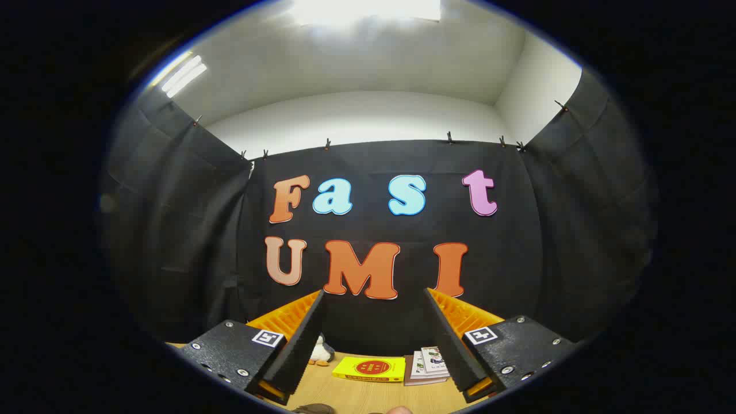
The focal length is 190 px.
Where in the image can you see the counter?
(368, 396)

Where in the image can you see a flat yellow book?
(370, 368)

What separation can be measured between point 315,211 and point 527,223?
120.1cm

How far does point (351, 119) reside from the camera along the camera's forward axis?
5.355 ft

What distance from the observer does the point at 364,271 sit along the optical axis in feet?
2.840

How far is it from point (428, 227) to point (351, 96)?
6.487 ft

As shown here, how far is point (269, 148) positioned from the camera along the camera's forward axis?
162.7 cm

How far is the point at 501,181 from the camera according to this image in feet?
2.918

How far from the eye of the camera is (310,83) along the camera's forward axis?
171.8 centimetres

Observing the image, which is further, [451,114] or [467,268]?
[451,114]

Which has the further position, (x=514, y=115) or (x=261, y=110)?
(x=261, y=110)

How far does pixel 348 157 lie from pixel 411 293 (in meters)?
0.969

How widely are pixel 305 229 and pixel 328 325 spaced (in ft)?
2.025

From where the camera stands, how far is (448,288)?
30.22 inches

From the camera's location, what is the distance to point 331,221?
3.282 ft

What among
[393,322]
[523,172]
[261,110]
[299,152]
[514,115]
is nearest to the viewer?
[393,322]

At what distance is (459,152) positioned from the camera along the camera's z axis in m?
1.015

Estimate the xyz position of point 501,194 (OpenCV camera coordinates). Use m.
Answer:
(0.703, -0.126, 0.864)

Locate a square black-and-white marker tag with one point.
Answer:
(268, 338)

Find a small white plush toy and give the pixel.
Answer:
(319,351)

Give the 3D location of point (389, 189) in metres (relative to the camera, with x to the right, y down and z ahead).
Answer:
(0.084, -0.155, 1.003)
